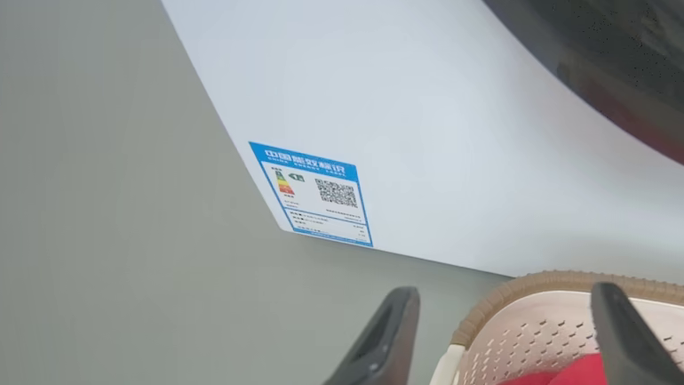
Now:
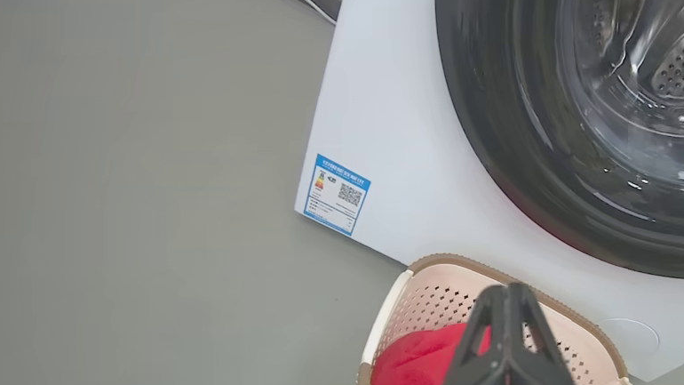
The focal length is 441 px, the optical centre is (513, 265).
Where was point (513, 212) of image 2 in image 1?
[625, 164]
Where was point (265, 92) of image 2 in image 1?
hidden
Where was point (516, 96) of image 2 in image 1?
out of view
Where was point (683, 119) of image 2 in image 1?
out of view
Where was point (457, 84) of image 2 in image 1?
out of view
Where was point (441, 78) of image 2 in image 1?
out of view
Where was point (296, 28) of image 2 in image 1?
out of view
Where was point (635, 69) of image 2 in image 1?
out of view
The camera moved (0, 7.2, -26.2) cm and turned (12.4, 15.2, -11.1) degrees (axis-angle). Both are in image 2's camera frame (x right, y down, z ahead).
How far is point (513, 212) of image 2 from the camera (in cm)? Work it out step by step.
Match in image 1: (625, 164)
Lens distortion: small
Corrected for the turn = (625, 164) rotated by (-12.4, -15.2, 11.1) degrees = (512, 274)
Disparity in y = 274 - 212 = 62 px
Pixels from centre = 274 - 265 = 9 px
Depth = (focal length · move down - pixels from centre · move ahead) / disparity = (441 · 7.2 - 9 · (-26.2)) / 62 = (3175.2 - (-235.8)) / 62 = 3411 / 62 = 55.0 cm
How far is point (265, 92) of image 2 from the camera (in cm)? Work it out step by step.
Match in image 1: hidden, so can't triangulate
Estimated depth ≈ 80.0 cm
